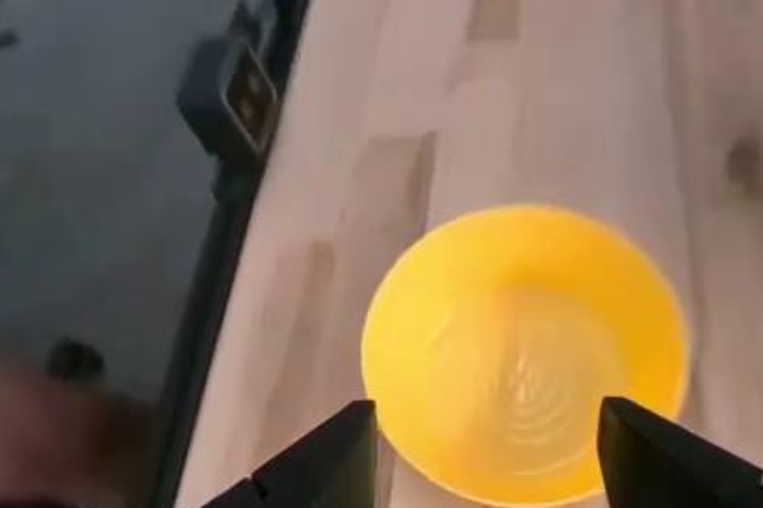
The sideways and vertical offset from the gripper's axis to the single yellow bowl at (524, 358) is 28 millimetres right and 54 millimetres down.
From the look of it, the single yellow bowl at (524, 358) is 266 millimetres from the camera.
